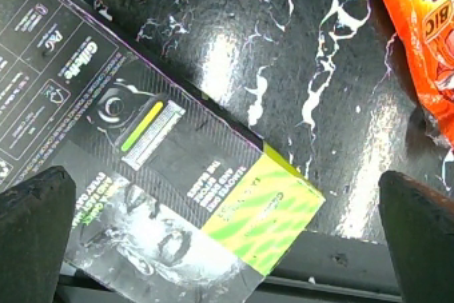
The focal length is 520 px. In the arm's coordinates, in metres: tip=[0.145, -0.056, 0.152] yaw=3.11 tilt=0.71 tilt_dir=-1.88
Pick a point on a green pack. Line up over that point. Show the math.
Green pack: pixel (75, 124)
Going straight down, the gripper lands at: (185, 120)
Error right in the image ≈ -0.049 m
Error up in the image ≈ -0.001 m
Image right, in the arm's axes = (cos(yaw), sin(yaw)) = (cos(3.11), sin(3.11)) = (-1.000, 0.032)
Image up, in the arm's axes = (-sin(yaw), cos(yaw)) = (-0.032, -1.000)
Move = error right * image right + error up * image up = -0.049 * (-1.000, 0.032) + (-0.001) * (-0.032, -1.000) = (0.049, -0.001) m
Target = tip + move = (0.145, -0.056) + (0.049, -0.001) = (0.194, -0.057) m
Length of the move = sqrt(0.049^2 + (-0.001)^2) = 0.049 m
Lined up already (within 0.02 m)? 0.049 >= 0.02, so no
